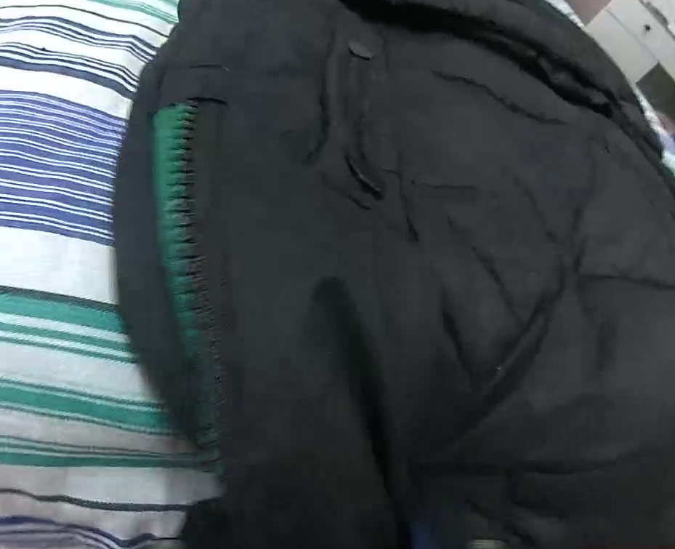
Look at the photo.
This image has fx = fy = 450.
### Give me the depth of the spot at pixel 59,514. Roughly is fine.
9 cm

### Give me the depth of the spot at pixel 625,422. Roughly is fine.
13 cm

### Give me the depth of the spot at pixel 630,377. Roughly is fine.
13 cm

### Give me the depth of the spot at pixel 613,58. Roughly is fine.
151 cm

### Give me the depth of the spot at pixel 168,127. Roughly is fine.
11 cm

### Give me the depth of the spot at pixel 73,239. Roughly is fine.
12 cm

